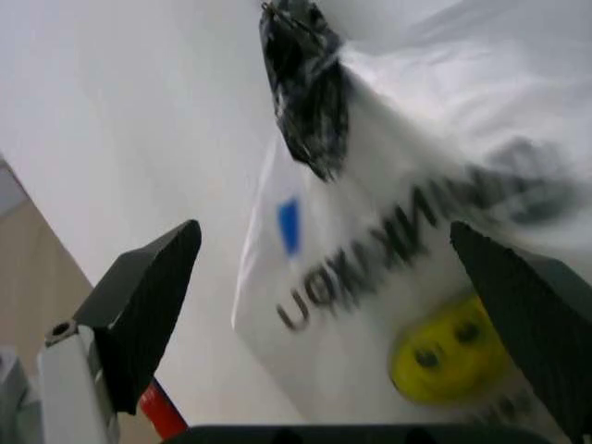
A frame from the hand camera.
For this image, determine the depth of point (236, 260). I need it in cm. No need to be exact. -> It's about 38 centimeters away.
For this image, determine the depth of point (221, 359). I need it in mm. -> About 509 millimeters from the camera.
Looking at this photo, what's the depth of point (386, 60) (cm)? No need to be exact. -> I'd say 19 centimeters.
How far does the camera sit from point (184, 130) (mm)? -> 347 millimeters, roughly.
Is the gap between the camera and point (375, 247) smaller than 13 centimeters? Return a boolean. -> false
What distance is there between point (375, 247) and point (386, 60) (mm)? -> I get 94 millimeters.
